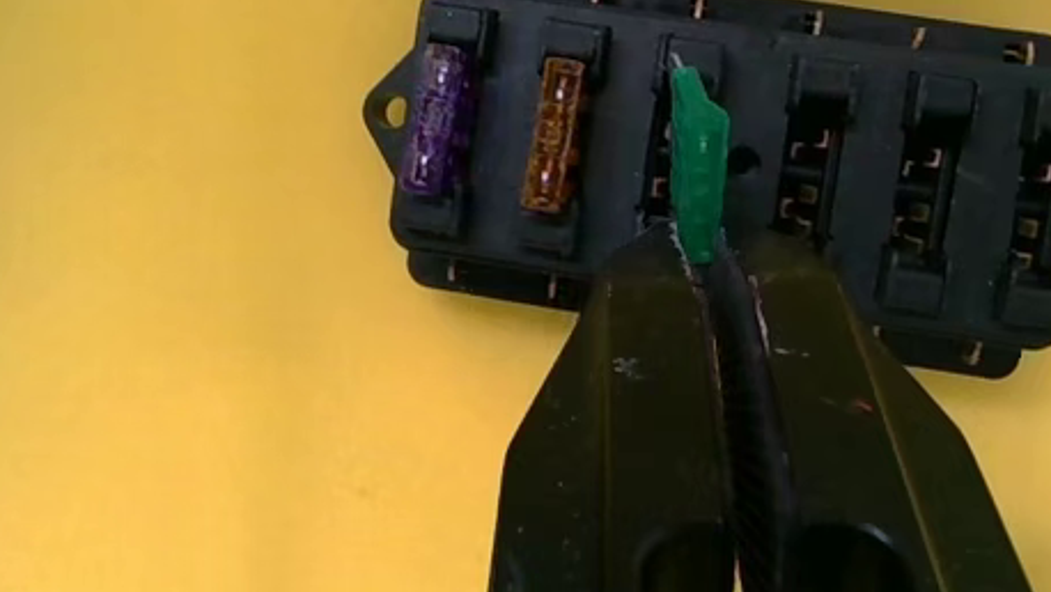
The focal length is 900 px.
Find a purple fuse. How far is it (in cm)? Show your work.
Position in the image: (441, 118)
Endpoints: (427, 196), (454, 47)
Apparent size = √((454 − 427)² + (196 − 47)²) = 151 px
Physical size ≈ 1.9 cm
Depth = focal length × physical size / apparent size = 900 × 1.9 / 151 = 11.3 cm
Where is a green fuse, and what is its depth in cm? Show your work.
Position in the image: (701, 127)
Endpoints: (699, 79), (699, 262)
Apparent size = 262 − 79 = 183 px
Physical size ≈ 2.2 cm
Depth = focal length × physical size / apparent size = 900 × 2.2 / 183 = 10.8 cm
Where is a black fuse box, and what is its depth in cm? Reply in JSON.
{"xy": [916, 145], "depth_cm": 11.4}
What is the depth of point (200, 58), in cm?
14.0
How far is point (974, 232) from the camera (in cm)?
11.2
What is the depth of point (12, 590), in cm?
14.2
